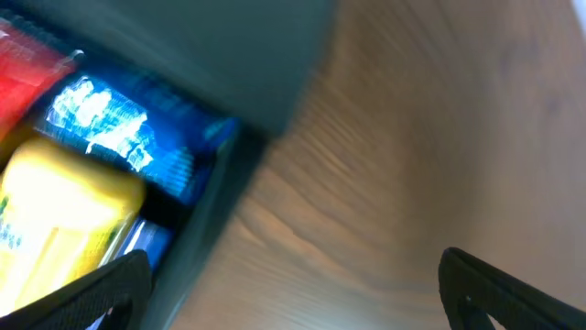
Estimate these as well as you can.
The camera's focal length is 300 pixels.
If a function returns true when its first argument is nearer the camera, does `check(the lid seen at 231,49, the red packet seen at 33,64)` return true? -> No.
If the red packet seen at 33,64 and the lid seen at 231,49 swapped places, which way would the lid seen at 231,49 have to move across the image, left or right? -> Left.
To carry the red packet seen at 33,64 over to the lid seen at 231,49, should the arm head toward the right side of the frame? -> Yes.
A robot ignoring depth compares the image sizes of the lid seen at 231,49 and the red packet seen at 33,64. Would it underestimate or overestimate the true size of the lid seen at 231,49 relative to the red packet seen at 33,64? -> Underestimate.
